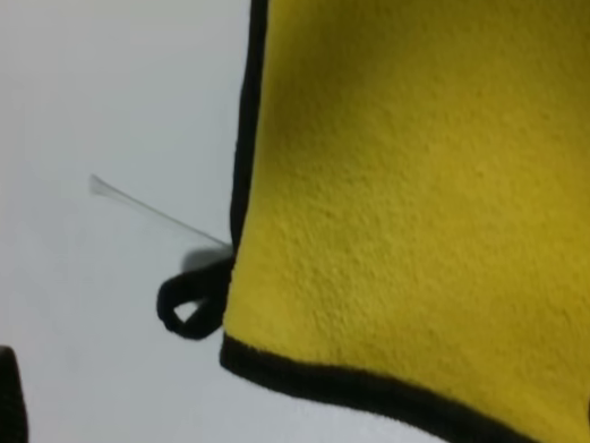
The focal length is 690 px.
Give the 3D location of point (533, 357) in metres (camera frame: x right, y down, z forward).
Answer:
(0.054, 0.031, 0.160)

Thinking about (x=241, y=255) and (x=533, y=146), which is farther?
(x=241, y=255)

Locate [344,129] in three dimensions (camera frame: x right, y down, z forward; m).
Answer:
(0.012, -0.022, 0.166)

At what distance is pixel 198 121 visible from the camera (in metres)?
0.217

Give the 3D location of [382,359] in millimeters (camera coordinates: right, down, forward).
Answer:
(22, 35, 176)

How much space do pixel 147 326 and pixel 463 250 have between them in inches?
5.55

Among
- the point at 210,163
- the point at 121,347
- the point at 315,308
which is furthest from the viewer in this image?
the point at 121,347

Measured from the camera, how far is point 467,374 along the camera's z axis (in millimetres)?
169

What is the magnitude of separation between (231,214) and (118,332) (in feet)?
0.328

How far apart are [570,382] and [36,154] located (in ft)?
0.670

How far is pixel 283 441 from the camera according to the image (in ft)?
0.789

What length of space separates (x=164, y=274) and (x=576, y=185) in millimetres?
148

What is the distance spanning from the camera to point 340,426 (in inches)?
8.83

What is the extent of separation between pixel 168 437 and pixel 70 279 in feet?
0.245

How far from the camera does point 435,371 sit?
0.566ft

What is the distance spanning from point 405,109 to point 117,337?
0.165 meters

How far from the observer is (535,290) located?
0.158 m

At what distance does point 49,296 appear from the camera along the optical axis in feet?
0.951

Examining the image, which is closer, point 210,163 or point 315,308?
point 315,308

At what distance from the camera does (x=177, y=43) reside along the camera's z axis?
212mm

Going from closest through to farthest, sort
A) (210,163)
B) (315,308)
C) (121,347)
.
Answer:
(315,308)
(210,163)
(121,347)

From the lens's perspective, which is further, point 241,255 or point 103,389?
point 103,389

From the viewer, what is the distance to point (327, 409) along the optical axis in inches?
8.87
